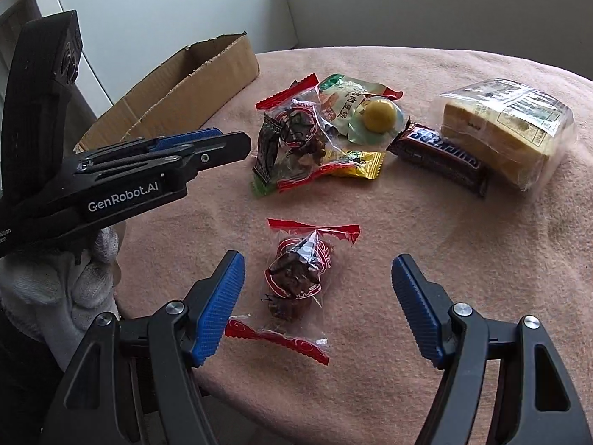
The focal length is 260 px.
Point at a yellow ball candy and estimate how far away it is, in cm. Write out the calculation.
Position in the image: (379, 113)
Opposite edges: (362, 120), (396, 110)
Size in pixels = sqrt((396 - 362)**2 + (120 - 110)**2) = 35 px
Physical size ~ 2.9 cm
Depth = focal length * physical size / size in pixels = 260 * 2.9 / 35 = 21.5 cm
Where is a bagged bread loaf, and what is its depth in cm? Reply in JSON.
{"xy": [508, 124], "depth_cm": 11.9}
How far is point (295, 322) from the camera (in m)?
0.11
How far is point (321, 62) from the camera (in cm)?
31.9
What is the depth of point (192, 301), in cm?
7.6
